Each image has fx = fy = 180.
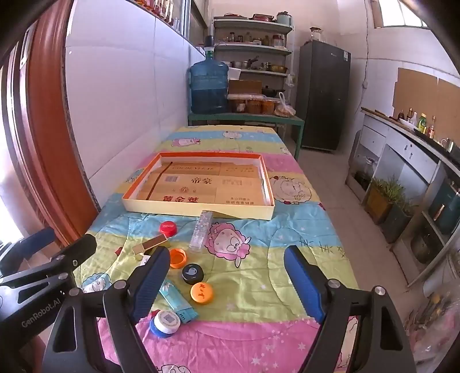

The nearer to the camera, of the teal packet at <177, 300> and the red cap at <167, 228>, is the teal packet.
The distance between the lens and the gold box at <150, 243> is 255 millimetres.
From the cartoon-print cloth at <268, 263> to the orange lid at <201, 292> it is 109 millimetres.
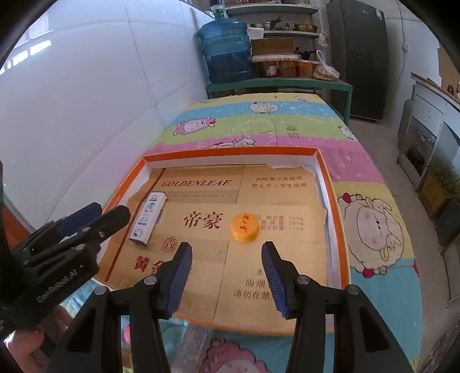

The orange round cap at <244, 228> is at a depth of 179 millimetres.
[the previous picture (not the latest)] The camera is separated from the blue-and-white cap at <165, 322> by 158 millimetres.
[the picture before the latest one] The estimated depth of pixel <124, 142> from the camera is 419 millimetres.
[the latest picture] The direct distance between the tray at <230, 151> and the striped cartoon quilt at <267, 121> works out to 191 millimetres.
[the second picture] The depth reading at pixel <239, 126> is 382 millimetres.
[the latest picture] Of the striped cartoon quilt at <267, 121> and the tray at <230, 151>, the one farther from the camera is the striped cartoon quilt.
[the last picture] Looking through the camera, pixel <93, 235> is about 99 millimetres away.
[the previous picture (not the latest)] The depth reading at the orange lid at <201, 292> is 202 millimetres.
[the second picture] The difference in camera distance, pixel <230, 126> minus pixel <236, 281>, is 234 millimetres.
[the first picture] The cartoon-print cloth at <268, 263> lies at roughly 251 millimetres from the camera.
